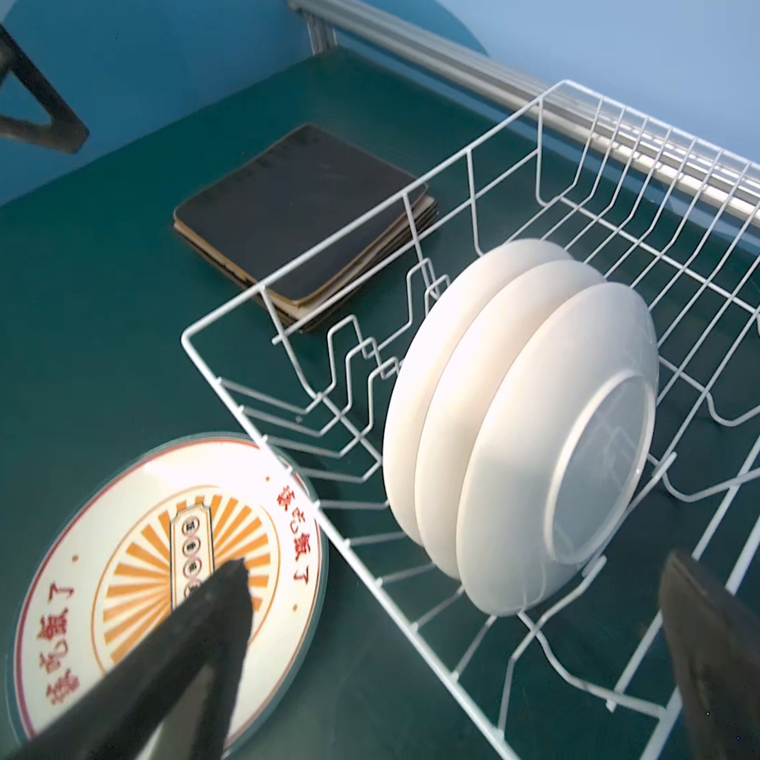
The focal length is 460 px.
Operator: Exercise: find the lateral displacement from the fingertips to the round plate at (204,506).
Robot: Maybe 187 mm to the left.
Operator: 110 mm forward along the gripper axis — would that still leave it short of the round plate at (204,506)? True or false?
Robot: True
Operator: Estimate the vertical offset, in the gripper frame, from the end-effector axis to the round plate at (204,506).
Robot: You'd move 185 mm down.
